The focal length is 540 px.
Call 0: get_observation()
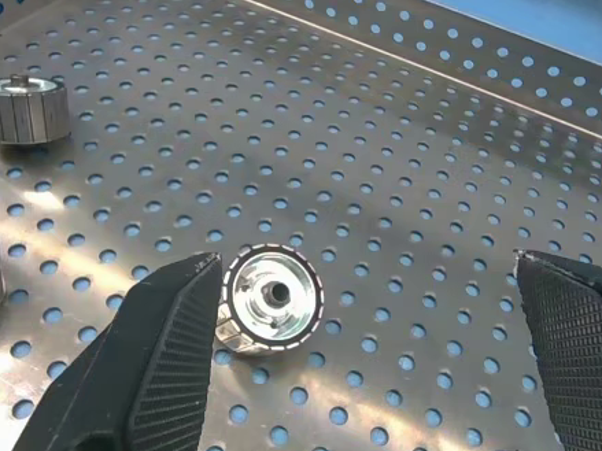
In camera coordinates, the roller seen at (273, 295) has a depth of 0.197 m.
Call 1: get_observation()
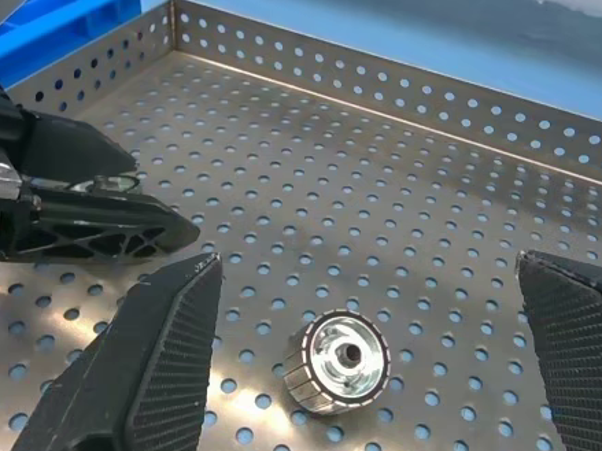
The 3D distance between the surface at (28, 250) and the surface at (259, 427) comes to 0.113 m.
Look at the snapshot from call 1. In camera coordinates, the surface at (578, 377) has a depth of 0.083 m.
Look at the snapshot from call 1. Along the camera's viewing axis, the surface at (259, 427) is 0.217 m out.
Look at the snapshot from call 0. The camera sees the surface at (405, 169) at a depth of 0.298 m.
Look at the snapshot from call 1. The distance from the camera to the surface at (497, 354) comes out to 0.256 m.
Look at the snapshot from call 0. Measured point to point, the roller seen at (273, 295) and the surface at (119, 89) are 0.167 m apart.
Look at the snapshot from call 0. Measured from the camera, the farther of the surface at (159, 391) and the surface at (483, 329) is the surface at (483, 329).
